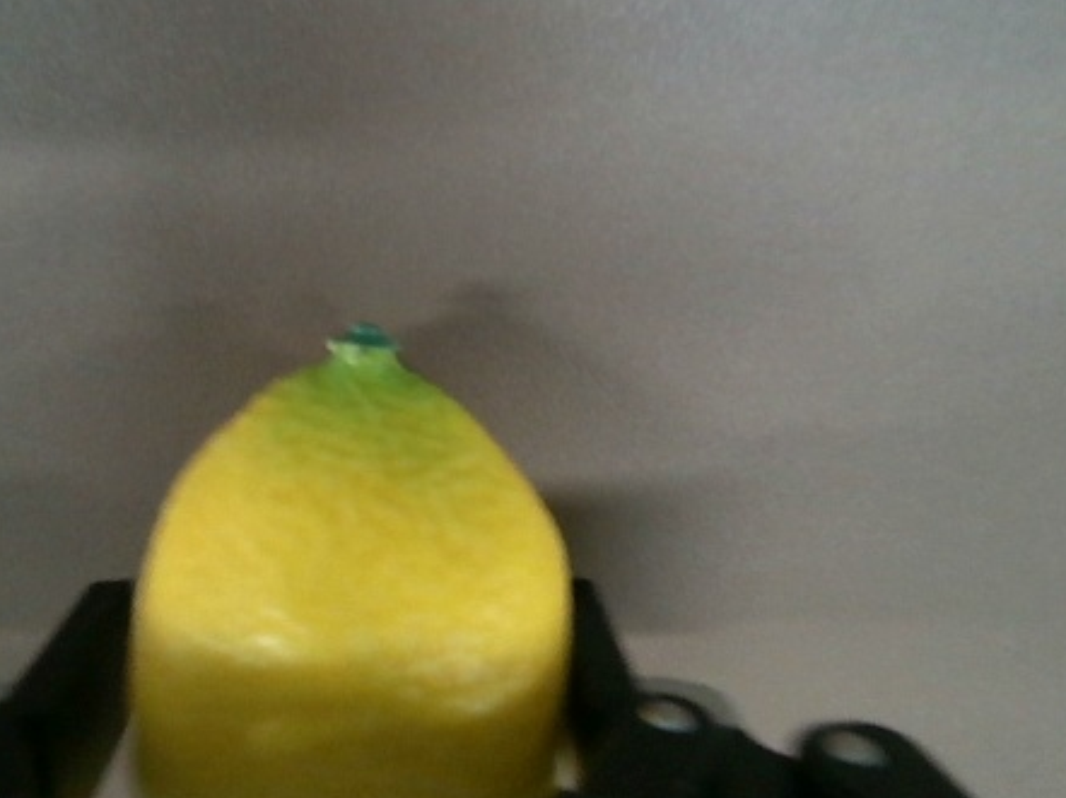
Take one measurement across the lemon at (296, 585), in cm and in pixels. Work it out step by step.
Physical size ≈ 5.7 cm
Opposite edges: (138, 585), (567, 585)
Size in the image = 567 - 138 = 429 px
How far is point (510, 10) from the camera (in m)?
0.14
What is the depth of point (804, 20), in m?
0.14
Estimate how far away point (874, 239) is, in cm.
14.6
